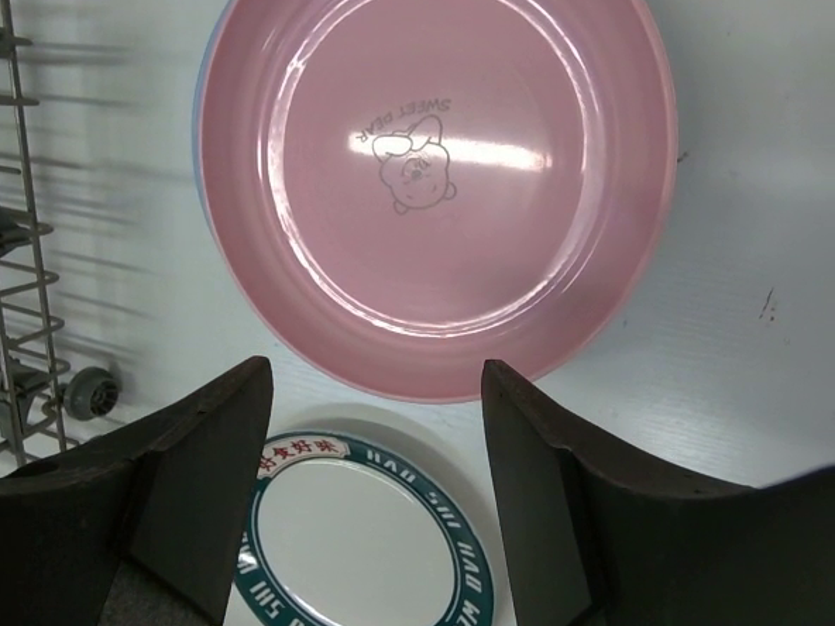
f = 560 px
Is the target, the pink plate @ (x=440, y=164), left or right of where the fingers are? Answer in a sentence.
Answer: Pretty sure it's right.
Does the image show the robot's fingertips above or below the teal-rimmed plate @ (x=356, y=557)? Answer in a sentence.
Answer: The robot's fingertips appear above the teal-rimmed plate @ (x=356, y=557) in the image.
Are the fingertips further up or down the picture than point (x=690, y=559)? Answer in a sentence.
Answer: The fingertips are further up in the picture.
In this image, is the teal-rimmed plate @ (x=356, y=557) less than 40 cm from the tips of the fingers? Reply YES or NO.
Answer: YES
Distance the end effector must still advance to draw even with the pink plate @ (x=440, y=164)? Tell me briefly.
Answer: Around 11.8 cm to go.
